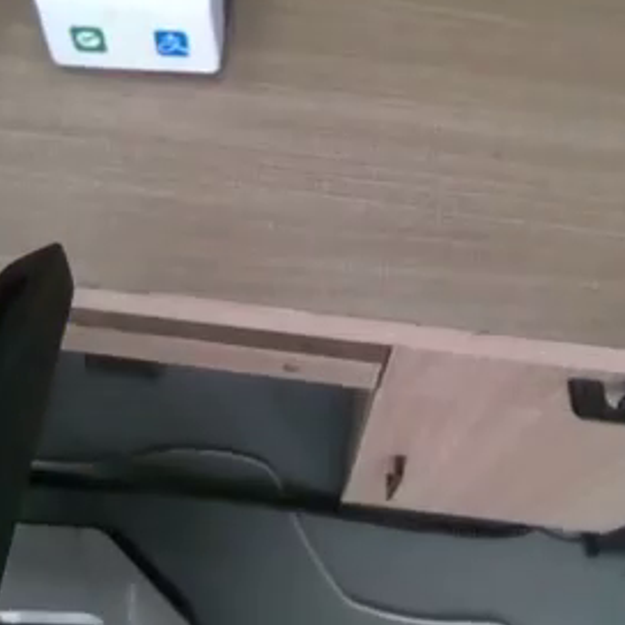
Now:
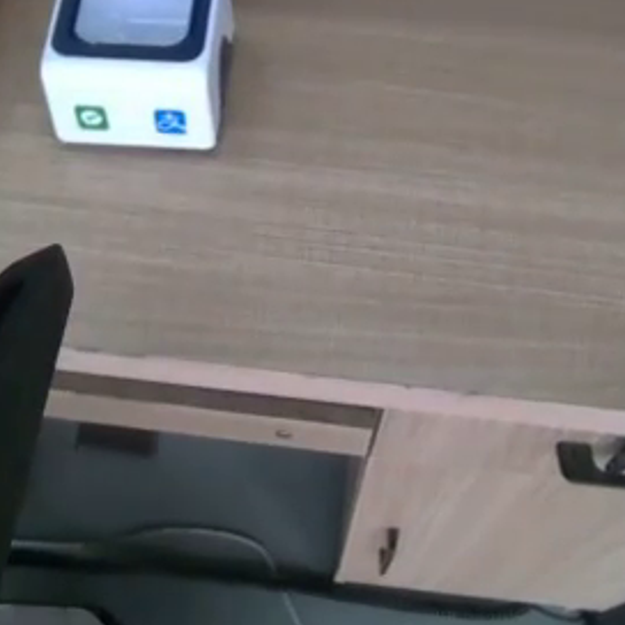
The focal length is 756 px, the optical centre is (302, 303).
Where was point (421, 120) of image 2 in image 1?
[437, 42]
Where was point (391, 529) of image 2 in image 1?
[399, 456]
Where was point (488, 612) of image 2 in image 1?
[492, 531]
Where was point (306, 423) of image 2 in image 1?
[314, 358]
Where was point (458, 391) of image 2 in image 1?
[469, 330]
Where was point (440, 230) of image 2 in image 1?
[454, 161]
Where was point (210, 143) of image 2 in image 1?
[214, 67]
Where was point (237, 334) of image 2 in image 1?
[243, 270]
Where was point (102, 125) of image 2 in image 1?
[99, 47]
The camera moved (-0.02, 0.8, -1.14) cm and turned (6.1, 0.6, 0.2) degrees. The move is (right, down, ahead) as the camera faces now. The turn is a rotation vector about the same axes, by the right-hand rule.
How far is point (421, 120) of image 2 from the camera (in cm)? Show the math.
Same point in image 1: (437, 42)
Lens distortion: small
Corrected for the turn = (437, 42) rotated by (-6.1, -0.6, -0.2) degrees = (424, 129)
Shift in y = 129 - 120 = 9 px, too small to triangulate
Depth ≈ 46.3 cm
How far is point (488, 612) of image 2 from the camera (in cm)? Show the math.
Same point in image 1: (492, 531)
Lens distortion: small
Corrected for the turn = (492, 531) rotated by (-6.1, -0.6, -0.2) degrees = (492, 621)
Shift in y = 621 - 612 = 9 px, too small to triangulate
Depth ≈ 104.1 cm
